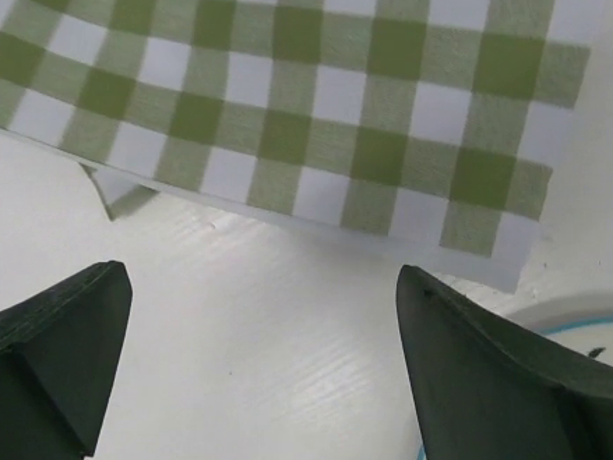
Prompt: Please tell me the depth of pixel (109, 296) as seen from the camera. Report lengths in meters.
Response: 0.13

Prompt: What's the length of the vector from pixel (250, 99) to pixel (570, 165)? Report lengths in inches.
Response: 7

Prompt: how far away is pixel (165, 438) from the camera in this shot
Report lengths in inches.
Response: 14

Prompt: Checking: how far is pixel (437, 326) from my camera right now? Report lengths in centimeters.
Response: 11

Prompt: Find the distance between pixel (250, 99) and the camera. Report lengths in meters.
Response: 0.29

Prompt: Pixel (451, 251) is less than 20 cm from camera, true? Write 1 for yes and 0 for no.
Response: 0

